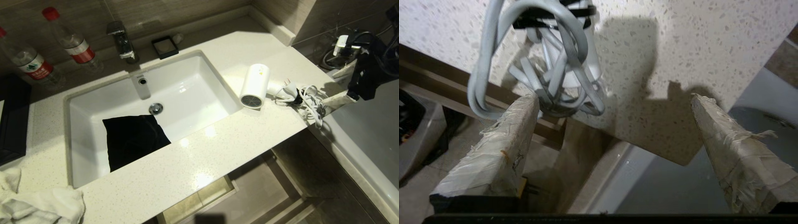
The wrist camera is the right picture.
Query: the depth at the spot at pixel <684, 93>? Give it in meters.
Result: 0.186 m.
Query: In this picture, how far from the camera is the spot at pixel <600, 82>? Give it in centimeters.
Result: 18.3 cm from the camera.
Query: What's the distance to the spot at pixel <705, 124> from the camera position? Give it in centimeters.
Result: It's about 10.0 cm away.
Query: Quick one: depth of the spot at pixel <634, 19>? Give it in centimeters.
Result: Looks like 16.5 cm.
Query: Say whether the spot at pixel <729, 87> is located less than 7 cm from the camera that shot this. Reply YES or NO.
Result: NO
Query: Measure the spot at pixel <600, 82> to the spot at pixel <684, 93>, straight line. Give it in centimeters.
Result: Somewhere around 7.9 cm.
